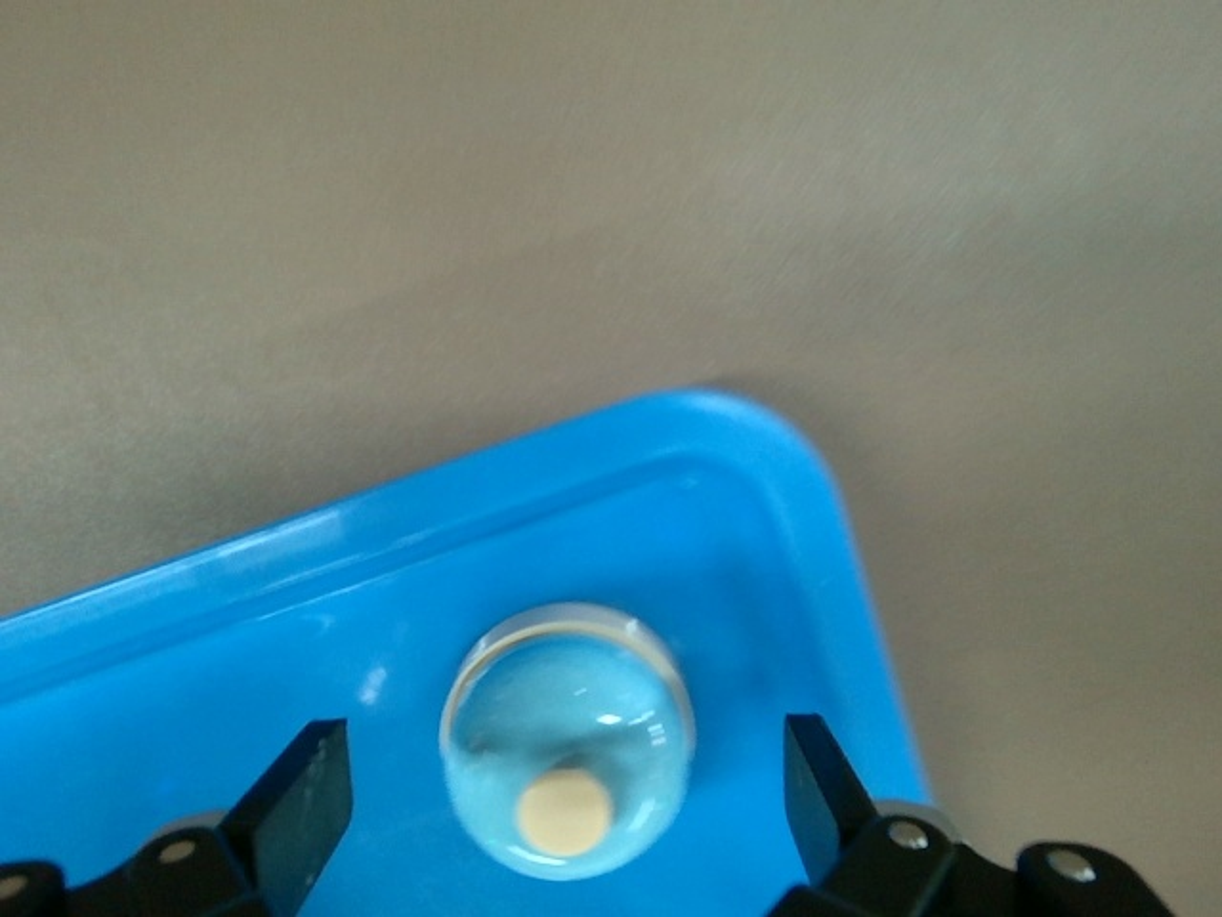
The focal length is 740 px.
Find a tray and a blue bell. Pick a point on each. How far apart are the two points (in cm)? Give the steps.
Tray: at (231, 631), depth ≈ 19.4 cm
Blue bell: at (568, 719), depth ≈ 16.3 cm
Gap across the image ≈ 9.2 cm
Depth gap = 19.4 - 16.3 = 3.1 cm
Straight-line distance = √(gap across the image² + depth gap²) = √(9.2² + 3.1²) = 9.7 cm
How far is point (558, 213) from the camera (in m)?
0.18
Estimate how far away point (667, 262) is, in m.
0.19
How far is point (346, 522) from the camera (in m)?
0.16
